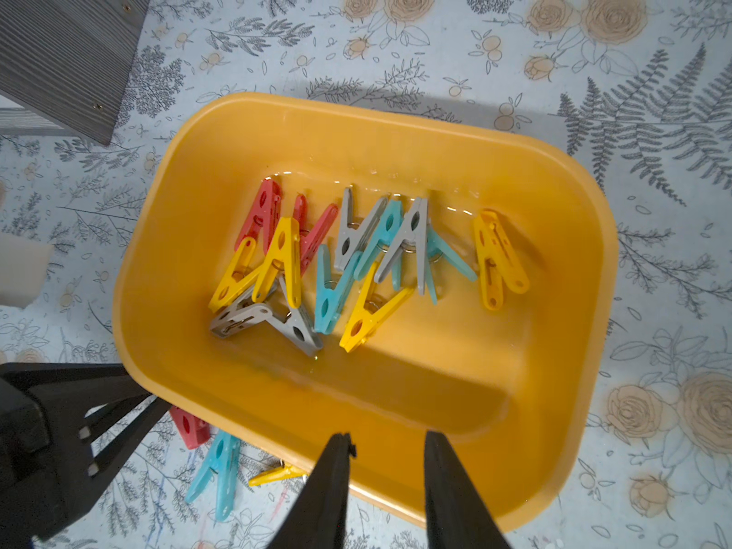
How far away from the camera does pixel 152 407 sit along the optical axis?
0.687 feet

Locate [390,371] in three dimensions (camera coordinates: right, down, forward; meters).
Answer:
(0.017, 0.059, 0.200)

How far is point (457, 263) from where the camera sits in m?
0.192

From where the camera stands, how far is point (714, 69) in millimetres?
178

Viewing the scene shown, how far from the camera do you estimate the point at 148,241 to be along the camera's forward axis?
0.194 metres

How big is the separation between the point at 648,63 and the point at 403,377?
0.819 feet

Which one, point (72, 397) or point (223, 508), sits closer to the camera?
point (72, 397)

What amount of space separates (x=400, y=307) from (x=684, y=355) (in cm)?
16.2

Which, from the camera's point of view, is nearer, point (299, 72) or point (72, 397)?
point (72, 397)

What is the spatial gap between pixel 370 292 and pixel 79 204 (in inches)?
11.62

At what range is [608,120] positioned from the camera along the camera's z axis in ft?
0.625

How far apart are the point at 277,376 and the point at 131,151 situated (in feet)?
0.808

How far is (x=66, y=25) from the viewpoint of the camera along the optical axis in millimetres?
271

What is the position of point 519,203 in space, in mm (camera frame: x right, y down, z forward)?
(92, -39, 178)

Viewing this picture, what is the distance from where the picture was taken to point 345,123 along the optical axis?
17.3cm

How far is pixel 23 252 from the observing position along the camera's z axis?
157 millimetres

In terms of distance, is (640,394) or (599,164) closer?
(640,394)
